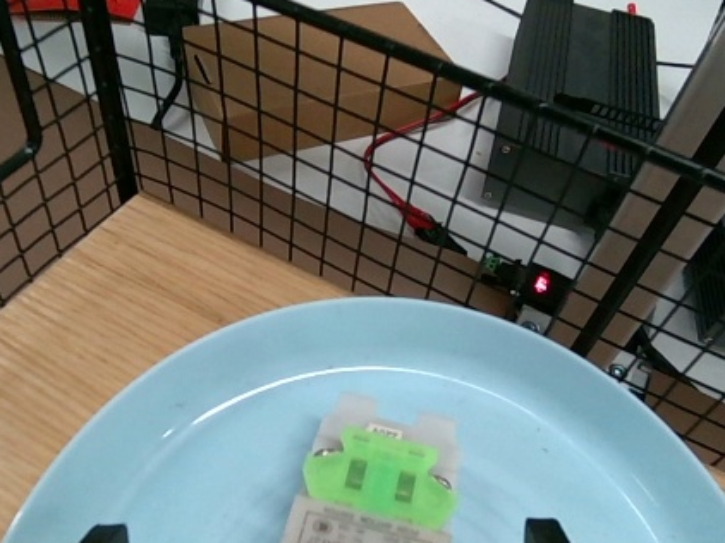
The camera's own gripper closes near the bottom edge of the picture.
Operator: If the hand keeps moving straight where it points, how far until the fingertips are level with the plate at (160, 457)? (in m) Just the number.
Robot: 0.014
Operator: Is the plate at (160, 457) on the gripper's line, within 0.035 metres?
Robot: Nope
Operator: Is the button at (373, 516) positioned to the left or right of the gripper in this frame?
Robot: right
